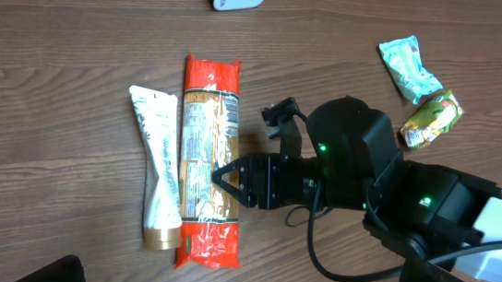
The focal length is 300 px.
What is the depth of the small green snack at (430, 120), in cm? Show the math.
Real size ≈ 6.1 cm
Endpoints: (421, 107), (440, 133)
Apparent size = sqrt((440 - 421)^2 + (133 - 107)^2) = 32 px
Depth = focal length * real size / apparent size = 300 * 6.1 / 32 = 57.2 cm
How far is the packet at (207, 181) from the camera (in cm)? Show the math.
Real size ≈ 28.5 cm
Endpoints: (207, 265), (209, 61)
Apparent size = sqrt((209 - 207)^2 + (265 - 61)^2) = 204 px
Depth = focal length * real size / apparent size = 300 * 28.5 / 204 = 41.9 cm
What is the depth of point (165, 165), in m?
0.38
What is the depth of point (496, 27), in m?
0.69
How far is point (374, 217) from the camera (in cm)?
27.1
